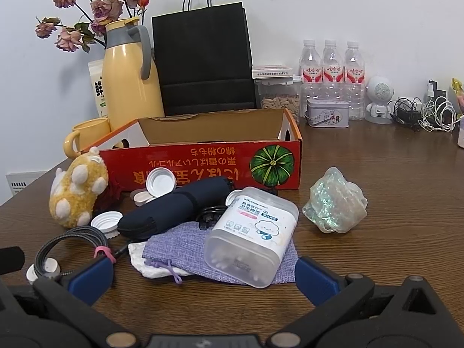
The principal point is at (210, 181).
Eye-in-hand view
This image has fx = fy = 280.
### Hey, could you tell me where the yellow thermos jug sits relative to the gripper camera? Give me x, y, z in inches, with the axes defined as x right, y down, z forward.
(-6.8, -10.1, 22.9)

